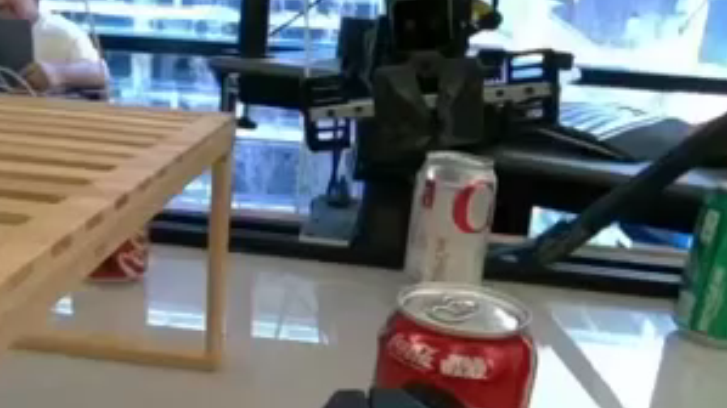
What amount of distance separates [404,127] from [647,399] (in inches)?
9.89

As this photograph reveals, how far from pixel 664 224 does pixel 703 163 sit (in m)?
0.125

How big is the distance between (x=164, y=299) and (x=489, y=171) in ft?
0.923

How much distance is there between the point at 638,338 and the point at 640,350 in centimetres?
2.9

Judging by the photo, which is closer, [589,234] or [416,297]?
[416,297]

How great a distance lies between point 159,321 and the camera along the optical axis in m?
0.577

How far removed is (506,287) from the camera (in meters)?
0.746

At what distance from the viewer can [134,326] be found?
56.1 cm

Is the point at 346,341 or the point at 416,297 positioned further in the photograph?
the point at 346,341

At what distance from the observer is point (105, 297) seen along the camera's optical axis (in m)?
0.606

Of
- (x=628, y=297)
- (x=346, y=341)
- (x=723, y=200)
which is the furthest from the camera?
(x=628, y=297)

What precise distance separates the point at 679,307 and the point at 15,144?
549mm

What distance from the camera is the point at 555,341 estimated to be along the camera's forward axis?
63.2cm

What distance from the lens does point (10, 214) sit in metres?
0.238

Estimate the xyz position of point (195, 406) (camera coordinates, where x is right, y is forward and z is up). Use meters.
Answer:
(-0.102, 0.461, -0.123)

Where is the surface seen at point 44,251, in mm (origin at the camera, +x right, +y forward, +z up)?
(-90, 213, -13)

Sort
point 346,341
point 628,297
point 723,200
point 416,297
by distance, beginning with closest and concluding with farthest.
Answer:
point 416,297, point 346,341, point 723,200, point 628,297

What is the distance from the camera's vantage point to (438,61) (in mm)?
586

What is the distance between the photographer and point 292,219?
2.759 feet

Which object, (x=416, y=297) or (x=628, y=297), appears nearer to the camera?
(x=416, y=297)

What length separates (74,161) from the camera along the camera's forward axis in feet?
1.061

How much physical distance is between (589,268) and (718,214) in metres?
0.152

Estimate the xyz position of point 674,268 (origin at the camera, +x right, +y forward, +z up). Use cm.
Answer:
(30.7, 82.5, -6.7)
